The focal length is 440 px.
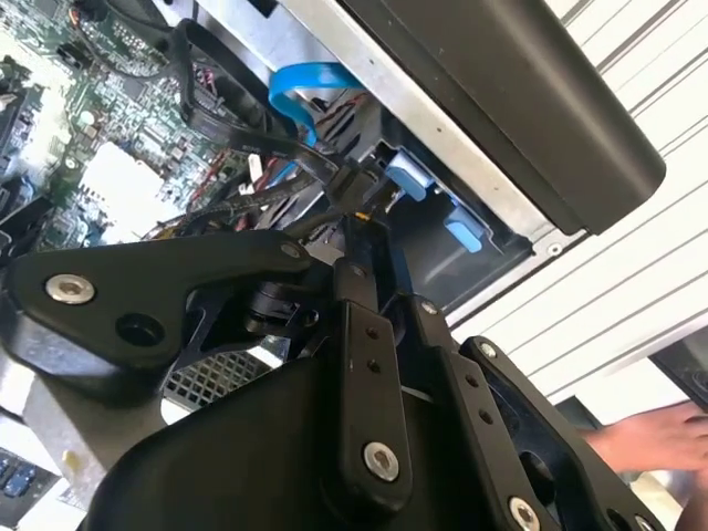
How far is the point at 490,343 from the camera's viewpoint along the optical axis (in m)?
0.12

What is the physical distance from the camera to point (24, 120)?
0.29m

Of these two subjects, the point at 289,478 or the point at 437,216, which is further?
the point at 437,216

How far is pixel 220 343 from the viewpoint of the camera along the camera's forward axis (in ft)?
0.34

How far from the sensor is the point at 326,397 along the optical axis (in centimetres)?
8.0

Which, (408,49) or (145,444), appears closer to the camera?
(145,444)

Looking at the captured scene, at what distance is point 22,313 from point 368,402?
2.17 inches

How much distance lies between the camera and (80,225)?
13.21 inches

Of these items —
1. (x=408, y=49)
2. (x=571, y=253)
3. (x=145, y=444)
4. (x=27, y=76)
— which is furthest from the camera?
(x=571, y=253)

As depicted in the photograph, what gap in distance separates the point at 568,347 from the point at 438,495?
15.13 inches

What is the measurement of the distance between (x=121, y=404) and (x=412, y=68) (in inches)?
4.26

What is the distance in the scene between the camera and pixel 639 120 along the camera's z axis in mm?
285

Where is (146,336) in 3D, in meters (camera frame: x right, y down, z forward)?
(-0.034, 0.012, 0.073)

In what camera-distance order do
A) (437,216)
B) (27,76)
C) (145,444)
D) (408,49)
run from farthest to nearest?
1. (27,76)
2. (437,216)
3. (408,49)
4. (145,444)

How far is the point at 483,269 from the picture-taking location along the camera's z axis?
17.8 cm

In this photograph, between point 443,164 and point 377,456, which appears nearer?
point 377,456

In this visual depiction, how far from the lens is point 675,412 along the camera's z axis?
0.59m

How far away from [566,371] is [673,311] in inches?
4.16

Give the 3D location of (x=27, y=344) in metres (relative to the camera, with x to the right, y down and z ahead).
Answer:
(-0.049, 0.012, 0.065)

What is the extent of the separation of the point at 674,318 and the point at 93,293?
44.5cm

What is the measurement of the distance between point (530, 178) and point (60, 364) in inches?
5.19

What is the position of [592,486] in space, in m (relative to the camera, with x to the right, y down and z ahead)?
(0.046, 0.043, 0.083)

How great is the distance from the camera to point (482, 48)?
0.12 metres
